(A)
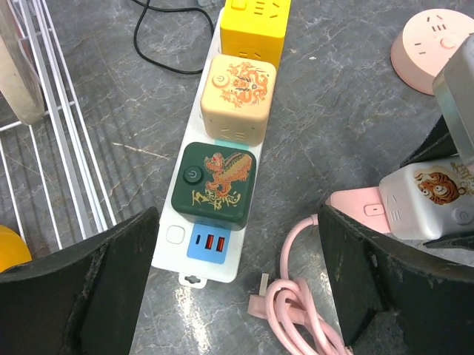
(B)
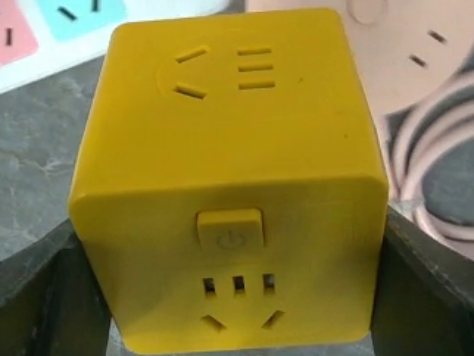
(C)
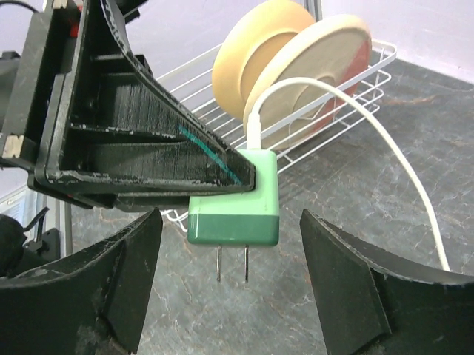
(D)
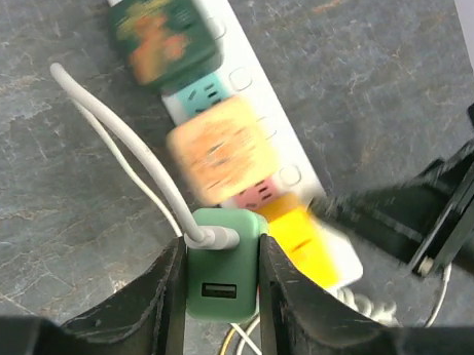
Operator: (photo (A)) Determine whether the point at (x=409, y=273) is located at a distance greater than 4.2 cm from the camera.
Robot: yes
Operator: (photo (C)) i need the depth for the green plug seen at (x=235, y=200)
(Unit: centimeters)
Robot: 13.0 cm
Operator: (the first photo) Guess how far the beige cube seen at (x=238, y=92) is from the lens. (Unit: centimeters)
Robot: 23.5 cm
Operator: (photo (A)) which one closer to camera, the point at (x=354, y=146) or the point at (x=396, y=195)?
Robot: the point at (x=396, y=195)
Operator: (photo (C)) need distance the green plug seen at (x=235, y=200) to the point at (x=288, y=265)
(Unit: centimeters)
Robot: 25.6 cm
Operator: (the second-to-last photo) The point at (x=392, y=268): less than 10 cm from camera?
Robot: yes
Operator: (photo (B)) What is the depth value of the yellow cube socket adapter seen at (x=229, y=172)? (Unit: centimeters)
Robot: 10.4 cm
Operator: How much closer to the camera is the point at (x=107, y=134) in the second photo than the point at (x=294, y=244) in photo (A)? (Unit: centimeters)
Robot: 17.2 cm
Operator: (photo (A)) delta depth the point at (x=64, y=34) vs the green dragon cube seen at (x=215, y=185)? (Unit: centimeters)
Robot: 15.4 cm
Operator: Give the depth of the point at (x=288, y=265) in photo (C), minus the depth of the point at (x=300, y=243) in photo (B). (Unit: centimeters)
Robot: 24.3 cm
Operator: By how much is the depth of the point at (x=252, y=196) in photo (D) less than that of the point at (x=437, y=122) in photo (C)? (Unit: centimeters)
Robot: 12.4 cm
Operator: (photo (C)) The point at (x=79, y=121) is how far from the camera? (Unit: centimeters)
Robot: 12.4 cm
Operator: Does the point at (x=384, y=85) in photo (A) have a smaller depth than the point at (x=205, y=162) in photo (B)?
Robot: no
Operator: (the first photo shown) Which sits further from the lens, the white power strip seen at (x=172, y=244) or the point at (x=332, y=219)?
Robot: the white power strip seen at (x=172, y=244)
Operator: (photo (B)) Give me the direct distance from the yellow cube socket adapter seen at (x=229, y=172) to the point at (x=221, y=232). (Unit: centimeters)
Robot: 1.2 cm
